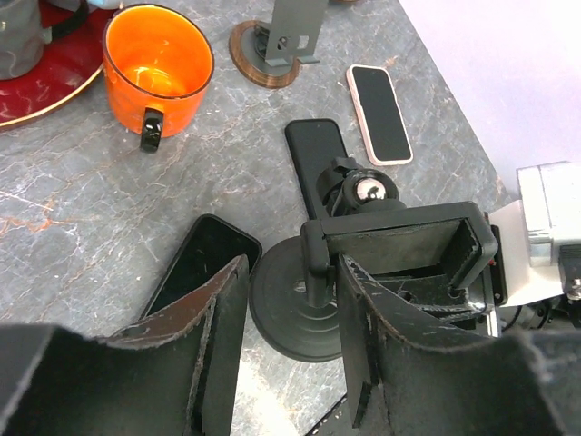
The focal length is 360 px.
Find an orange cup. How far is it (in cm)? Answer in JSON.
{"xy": [158, 54], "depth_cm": 34.4}
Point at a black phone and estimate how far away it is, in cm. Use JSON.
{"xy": [315, 140], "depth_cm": 43.7}
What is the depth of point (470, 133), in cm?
61.5
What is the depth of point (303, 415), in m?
0.357
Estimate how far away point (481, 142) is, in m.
0.651
